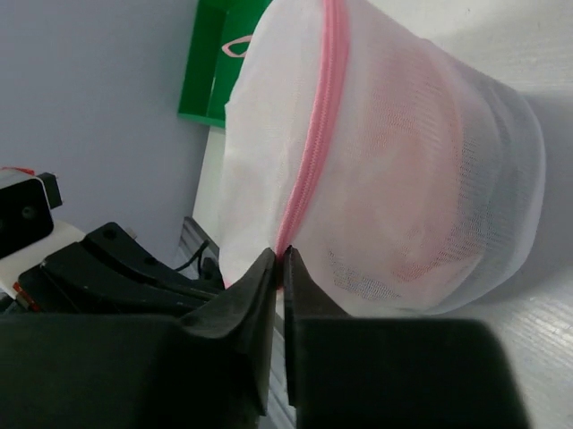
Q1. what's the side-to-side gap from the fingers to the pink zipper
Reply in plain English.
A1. The left/right gap between the gripper fingers and the pink zipper measures 0.8in to the right.

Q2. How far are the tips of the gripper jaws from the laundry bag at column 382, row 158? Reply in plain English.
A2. The laundry bag lies roughly 2.3in from the fingertips.

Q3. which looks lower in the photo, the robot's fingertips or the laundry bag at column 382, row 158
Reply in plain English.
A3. The robot's fingertips are lower in the photo.

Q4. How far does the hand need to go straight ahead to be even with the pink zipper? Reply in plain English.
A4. The forward distance from the fingertips along the gripper's axis to the pink zipper is 1.8in.

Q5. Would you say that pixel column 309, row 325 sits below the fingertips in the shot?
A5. Yes.

